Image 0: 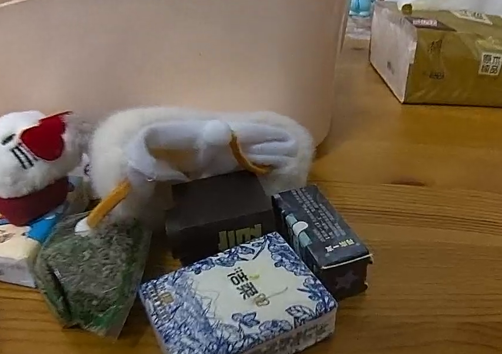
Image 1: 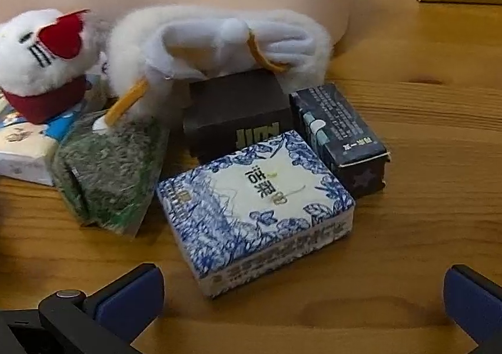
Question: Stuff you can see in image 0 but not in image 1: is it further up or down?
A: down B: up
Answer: B

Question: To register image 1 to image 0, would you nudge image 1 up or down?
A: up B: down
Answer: B

